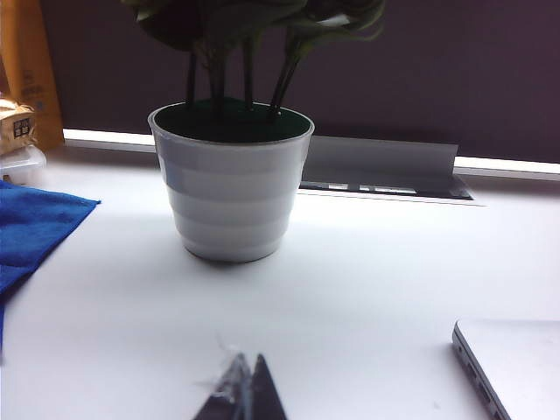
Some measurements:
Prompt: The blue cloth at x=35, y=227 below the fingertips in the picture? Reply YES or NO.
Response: NO.

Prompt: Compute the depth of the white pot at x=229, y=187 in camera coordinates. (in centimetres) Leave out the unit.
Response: 34.7

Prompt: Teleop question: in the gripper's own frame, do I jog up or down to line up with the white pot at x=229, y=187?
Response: down

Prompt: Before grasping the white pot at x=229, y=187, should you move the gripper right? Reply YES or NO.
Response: NO.

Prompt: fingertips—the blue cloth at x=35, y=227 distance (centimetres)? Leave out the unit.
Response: 42.0

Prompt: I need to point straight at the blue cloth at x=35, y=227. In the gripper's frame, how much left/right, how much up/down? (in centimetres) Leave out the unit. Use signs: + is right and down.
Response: (-26.2, 14.2)

